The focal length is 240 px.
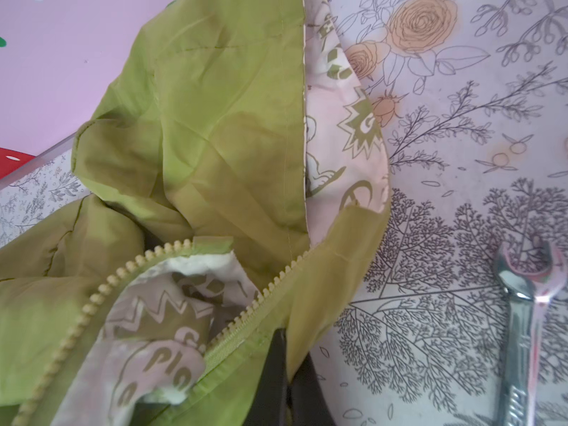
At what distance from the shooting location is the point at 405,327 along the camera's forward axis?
130mm

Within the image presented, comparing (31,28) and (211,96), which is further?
(31,28)

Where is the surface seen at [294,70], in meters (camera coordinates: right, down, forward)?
(0.007, -0.087, 0.154)

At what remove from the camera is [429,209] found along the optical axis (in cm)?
13.2

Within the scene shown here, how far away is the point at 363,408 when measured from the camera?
134 mm

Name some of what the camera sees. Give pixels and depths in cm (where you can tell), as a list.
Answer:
- chunky pale-green zipper teeth (93,305)
- shiny metal wrench (520,314): 10.8 cm

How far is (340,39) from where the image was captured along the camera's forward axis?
0.168 meters

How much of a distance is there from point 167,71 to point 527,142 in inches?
8.53

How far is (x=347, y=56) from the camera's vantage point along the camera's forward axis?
0.164 m

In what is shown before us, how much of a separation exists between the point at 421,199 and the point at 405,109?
53mm

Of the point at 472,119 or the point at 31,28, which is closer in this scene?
the point at 472,119

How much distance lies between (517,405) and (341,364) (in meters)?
0.079

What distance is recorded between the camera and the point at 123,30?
224 mm

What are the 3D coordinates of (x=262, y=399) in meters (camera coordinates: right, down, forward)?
(-0.005, 0.045, 0.063)

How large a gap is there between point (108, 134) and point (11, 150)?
0.325 metres

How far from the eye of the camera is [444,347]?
12.2cm

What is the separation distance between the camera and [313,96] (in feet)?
0.514

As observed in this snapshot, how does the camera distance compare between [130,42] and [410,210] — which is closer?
[410,210]
